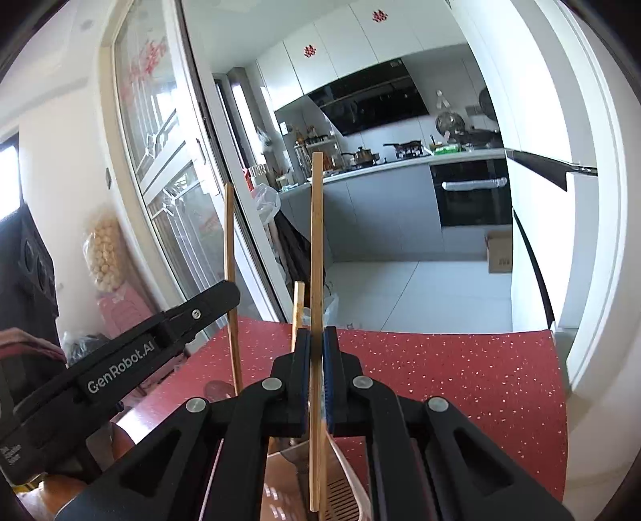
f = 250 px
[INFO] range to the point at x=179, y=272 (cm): 96.3
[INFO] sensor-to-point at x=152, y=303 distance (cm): 125.8
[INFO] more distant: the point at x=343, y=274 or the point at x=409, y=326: point at x=343, y=274
